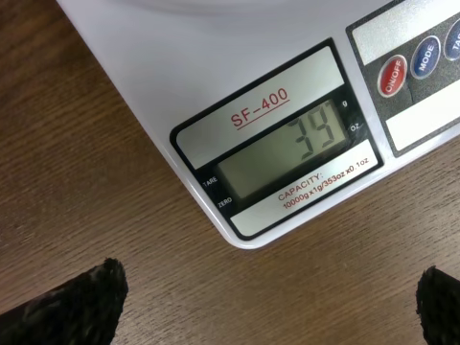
[request] The distance from the gripper fingertips to the display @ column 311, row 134 is what in centimeters?
[reply] Approx. 5.7 centimeters
[request] Need the vertical delta between the gripper's pointing axis and the scale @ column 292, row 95 in tool coordinates. Report lengths in centimeters.
[reply] 4.8 centimeters up
[request] Question for the scene: gripper goes 2 centimeters ahead in its facing direction — is the scale still beyond it? Return a boolean.
[reply] True
[request] how far sideways is the scale from the tool tip
Report lengths in centimeters.
[reply] 0.6 centimeters right
